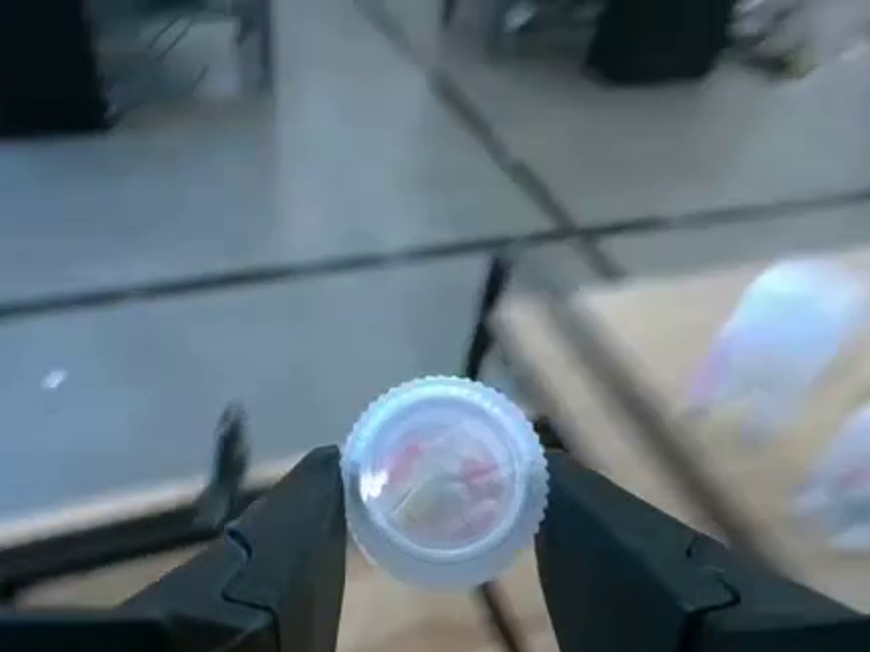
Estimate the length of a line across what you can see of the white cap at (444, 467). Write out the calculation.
Real size ≈ 3.5 cm
Edge pixels: (444, 378), (444, 586)
Size in the image = 586 − 378 = 208 px
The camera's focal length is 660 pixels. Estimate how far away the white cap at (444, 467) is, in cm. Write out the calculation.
Distance = focal length × real size / size in the image = 660 × 3.5 / 208 = 11.1 cm
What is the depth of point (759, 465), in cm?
23.5
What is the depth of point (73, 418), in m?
1.40
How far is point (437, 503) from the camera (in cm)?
10.9
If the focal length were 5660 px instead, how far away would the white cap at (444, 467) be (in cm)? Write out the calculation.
Distance = focal length × real size / size in the image = 5660 × 3.5 / 208 = 95.2 cm
